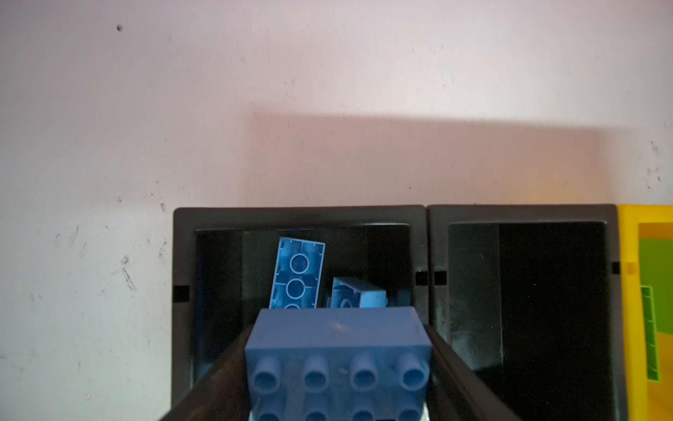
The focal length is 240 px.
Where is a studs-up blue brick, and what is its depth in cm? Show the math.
Position in the image: (337, 364)
Opposite edges: (246, 363), (428, 363)
Span in the image = 428 - 246 = 182 px
Real span ≈ 5.7 cm
Depth = focal length × real span / span in the image = 240 × 5.7 / 182 = 7.5 cm
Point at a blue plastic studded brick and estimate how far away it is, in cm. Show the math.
Position in the image: (300, 256)
Opposite edges: (275, 272), (320, 278)
Span in the image = √((320 - 275)² + (278 - 272)²) = 45 px
Real span ≈ 3.2 cm
Depth = focal length × real span / span in the image = 240 × 3.2 / 45 = 17.1 cm
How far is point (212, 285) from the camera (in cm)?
12.0
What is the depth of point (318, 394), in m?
0.073
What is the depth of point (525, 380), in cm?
18.9
